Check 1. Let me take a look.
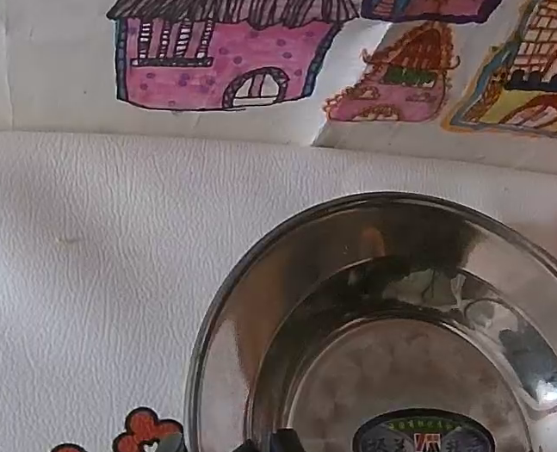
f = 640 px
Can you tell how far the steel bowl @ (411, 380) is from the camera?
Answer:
About 7.6 in
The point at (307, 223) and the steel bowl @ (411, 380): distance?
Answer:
About 2.3 in
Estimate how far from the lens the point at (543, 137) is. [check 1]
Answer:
About 11.0 in
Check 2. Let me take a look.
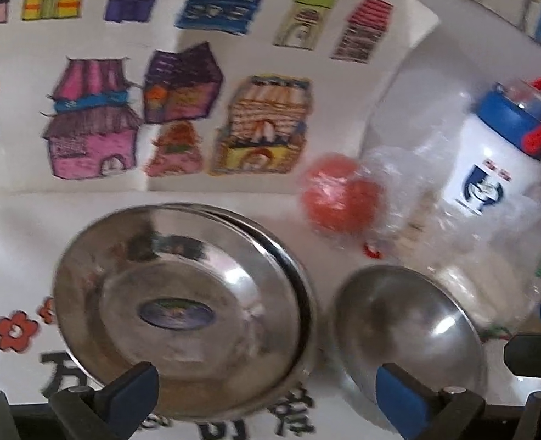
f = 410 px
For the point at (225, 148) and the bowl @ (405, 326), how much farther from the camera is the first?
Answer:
About 2.9 in
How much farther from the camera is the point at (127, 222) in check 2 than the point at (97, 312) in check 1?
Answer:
3.1 in
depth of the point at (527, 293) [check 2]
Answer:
About 10.7 in
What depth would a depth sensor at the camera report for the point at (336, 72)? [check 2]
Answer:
About 12.9 in
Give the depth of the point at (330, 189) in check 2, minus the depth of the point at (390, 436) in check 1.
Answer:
5.9 in
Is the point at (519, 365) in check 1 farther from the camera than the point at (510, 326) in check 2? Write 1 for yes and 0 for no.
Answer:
0
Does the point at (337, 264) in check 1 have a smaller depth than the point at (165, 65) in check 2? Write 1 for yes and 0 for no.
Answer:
1
